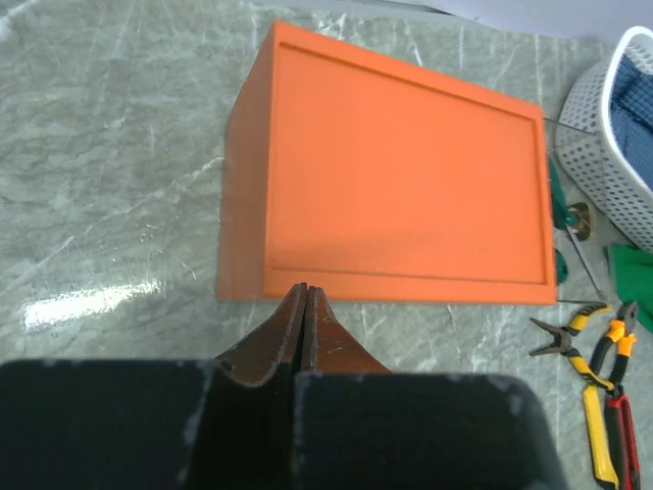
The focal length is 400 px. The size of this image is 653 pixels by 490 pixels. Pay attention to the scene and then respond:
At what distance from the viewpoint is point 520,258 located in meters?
0.30

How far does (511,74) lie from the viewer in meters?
0.55

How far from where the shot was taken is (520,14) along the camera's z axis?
552 mm

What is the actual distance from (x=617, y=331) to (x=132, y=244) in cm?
61.8

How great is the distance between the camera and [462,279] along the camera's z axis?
27.1cm

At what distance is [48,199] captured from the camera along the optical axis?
0.984 feet

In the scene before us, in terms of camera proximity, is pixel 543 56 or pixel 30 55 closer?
pixel 30 55

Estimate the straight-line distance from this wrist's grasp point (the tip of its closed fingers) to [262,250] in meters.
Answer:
0.08

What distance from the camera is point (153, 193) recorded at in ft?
1.09

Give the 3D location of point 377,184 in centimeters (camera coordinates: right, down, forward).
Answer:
(3.3, -4.0, 25.1)

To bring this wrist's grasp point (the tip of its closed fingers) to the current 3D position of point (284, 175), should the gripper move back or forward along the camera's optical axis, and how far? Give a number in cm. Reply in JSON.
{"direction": "forward", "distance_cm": 7.6}

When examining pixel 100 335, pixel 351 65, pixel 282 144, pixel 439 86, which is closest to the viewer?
pixel 282 144

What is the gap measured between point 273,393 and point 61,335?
312 millimetres

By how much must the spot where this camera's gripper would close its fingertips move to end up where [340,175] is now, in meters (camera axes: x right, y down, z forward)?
(0.015, -0.061, 0.091)

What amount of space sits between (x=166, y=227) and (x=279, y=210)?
0.506ft

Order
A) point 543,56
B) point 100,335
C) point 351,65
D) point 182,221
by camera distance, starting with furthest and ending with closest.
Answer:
point 543,56
point 182,221
point 100,335
point 351,65

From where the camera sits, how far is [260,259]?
221 millimetres

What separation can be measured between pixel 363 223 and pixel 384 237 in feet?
0.05

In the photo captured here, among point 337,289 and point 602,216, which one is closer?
point 337,289

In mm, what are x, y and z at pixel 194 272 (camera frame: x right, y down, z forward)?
(-111, 21, 338)

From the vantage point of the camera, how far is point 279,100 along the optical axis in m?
0.23

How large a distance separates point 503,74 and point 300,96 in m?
0.42

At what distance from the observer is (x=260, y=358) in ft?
0.26

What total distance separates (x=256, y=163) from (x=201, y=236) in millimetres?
125

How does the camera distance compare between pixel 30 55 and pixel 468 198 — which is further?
pixel 30 55

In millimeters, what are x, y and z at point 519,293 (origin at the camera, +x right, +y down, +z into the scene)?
(141, 33, 288)

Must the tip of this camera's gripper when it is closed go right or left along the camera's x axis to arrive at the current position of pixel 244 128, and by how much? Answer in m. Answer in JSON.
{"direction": "left", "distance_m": 0.053}
